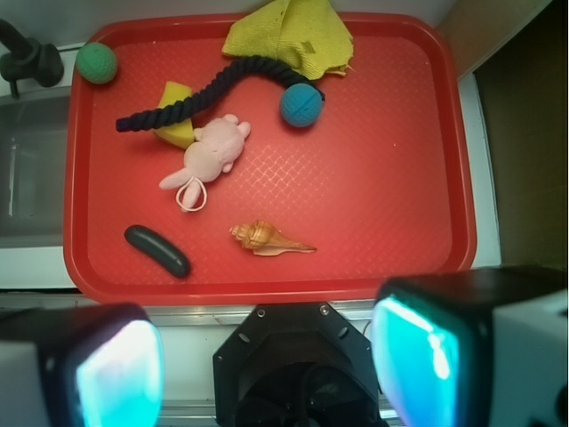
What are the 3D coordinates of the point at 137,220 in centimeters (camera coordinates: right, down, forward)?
(-14.2, 0.3, 31.1)

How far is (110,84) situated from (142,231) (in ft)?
0.585

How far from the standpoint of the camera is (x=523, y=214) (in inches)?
11.42

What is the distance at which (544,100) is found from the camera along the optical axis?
25.0 cm

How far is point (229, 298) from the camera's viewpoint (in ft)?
0.948

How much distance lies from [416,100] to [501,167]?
0.408 ft

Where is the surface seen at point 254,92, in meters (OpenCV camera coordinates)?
(-0.017, -0.141, 0.327)

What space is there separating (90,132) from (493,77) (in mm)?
463

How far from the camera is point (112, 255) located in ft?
1.007

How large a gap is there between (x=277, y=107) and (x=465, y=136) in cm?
21.1

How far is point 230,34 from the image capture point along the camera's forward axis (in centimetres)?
31.9

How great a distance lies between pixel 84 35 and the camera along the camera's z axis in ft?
1.064

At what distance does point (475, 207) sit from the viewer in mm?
326

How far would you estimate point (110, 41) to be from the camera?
12.70 inches

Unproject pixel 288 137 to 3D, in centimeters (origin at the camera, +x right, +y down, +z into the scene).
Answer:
(2.0, -8.8, 32.2)

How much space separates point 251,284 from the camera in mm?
303

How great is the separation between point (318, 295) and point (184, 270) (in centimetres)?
13.6

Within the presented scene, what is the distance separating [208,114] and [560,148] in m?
0.347
